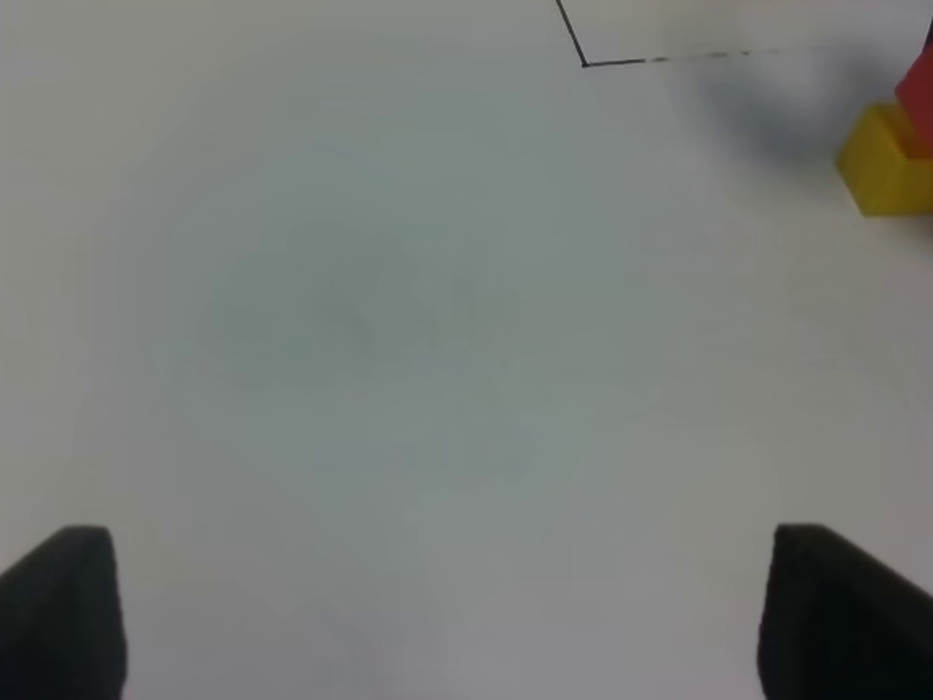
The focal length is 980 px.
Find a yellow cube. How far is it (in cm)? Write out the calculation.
Position in the image: (885, 163)
Edges: (885, 105), (885, 215)
Apparent size = 215 - 105 = 110 px
Real size ≈ 4.9 cm
Depth = focal length * real size / apparent size = 980 * 4.9 / 110 = 43.7 cm
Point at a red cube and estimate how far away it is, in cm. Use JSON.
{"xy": [917, 87], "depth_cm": 42.2}
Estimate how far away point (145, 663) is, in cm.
32.4
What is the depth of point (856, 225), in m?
0.45
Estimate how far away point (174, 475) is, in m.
0.37
